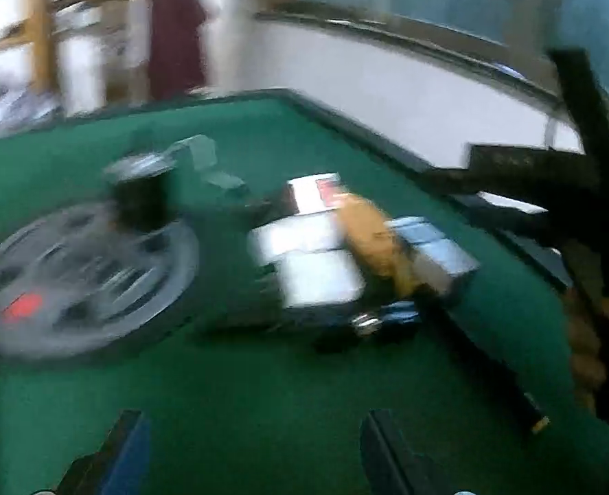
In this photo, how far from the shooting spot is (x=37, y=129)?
0.540m

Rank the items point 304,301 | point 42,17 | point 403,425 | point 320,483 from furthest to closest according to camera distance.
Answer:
1. point 42,17
2. point 304,301
3. point 403,425
4. point 320,483

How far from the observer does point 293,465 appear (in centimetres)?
18.9

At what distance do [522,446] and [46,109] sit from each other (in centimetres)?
192.3

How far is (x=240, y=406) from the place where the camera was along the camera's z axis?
0.213 metres

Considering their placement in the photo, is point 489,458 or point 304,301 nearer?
point 489,458

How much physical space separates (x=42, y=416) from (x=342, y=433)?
166 mm

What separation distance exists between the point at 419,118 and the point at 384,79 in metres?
0.200

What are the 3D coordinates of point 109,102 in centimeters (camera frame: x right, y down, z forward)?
(-56.9, -46.0, 113.0)

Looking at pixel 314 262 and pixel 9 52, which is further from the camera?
pixel 9 52

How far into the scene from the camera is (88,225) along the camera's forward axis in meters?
0.335

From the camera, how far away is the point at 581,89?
190mm

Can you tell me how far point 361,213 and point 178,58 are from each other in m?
1.010

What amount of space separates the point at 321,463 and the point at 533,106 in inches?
42.95

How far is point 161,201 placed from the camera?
12.96 inches

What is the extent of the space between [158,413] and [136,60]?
1.184 m

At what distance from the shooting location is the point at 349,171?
489 mm

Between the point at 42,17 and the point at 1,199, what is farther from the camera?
the point at 42,17

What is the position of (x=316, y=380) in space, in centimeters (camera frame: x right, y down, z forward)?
(0.8, 7.6, 23.6)

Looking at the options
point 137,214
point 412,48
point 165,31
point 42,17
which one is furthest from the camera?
point 42,17

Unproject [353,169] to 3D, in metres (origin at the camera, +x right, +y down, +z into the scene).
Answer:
(0.060, -0.093, 0.498)

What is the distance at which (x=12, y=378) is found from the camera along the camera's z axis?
19.7 cm

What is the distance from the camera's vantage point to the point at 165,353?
0.235 m
